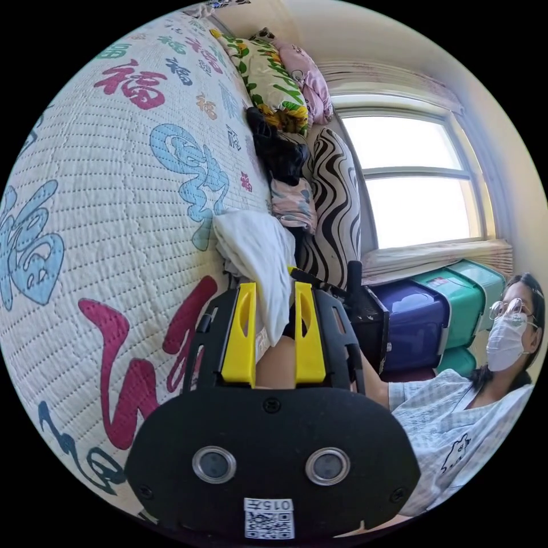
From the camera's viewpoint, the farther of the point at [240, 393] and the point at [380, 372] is the point at [380, 372].
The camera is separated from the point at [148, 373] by 9 cm.
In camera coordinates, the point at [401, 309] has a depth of 68 cm.
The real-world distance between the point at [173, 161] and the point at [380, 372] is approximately 107 cm.
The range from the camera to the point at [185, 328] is 14 cm.
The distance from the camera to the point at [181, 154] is 14 cm.
